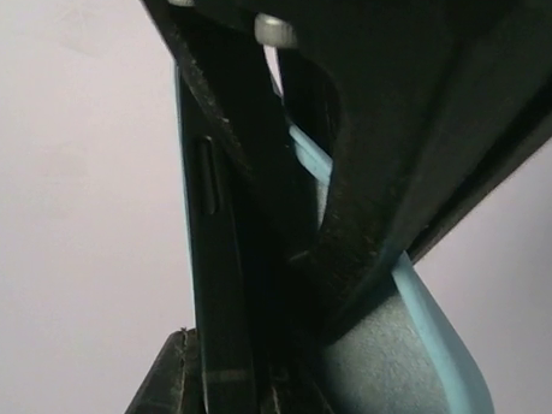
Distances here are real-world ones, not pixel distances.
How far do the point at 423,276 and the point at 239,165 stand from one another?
1.166 feet

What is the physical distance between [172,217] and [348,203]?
0.423 m

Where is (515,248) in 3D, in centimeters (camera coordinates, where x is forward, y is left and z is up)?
(40.5, -17.4, -3.0)

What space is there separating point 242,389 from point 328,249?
0.025 meters

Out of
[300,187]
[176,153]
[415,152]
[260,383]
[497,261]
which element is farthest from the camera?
[176,153]

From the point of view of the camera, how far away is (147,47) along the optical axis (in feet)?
1.529

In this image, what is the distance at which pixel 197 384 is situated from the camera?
3.07 inches

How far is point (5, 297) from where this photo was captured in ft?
1.770

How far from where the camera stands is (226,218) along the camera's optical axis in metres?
0.095

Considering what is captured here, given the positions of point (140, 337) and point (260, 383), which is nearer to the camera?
point (260, 383)

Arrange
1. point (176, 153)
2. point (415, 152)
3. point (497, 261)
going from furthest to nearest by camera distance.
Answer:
point (176, 153) > point (497, 261) > point (415, 152)

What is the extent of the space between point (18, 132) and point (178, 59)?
502mm

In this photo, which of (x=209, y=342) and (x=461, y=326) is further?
(x=461, y=326)

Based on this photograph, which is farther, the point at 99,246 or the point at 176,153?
the point at 99,246

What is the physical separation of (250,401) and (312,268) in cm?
2.5

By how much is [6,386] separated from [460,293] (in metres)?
0.472

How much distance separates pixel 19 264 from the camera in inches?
20.86

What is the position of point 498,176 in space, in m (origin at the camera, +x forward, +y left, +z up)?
(0.076, -0.031, 0.004)

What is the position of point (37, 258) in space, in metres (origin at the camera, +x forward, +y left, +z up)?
(0.523, 0.249, -0.054)

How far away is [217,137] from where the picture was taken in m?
0.102

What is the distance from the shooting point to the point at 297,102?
0.104 meters

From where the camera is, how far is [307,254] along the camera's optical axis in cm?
9.3

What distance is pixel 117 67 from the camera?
0.476 metres
